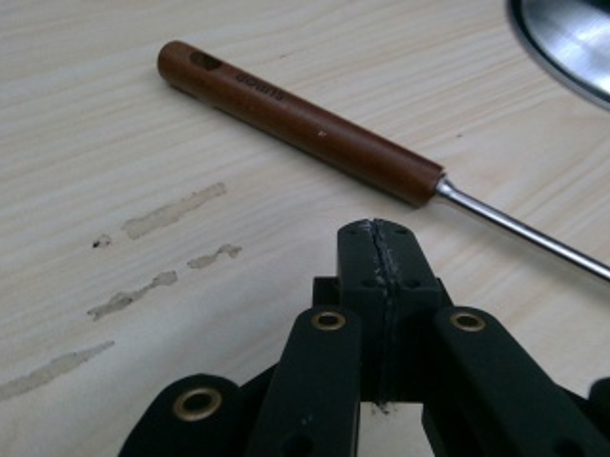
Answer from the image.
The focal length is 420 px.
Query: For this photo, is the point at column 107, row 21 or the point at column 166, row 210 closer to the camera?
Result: point at column 166, row 210
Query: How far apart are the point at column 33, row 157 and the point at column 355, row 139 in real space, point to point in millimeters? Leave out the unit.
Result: 123
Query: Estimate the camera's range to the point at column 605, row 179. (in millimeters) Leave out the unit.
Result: 175
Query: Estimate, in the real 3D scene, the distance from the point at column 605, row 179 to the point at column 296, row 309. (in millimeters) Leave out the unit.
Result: 150
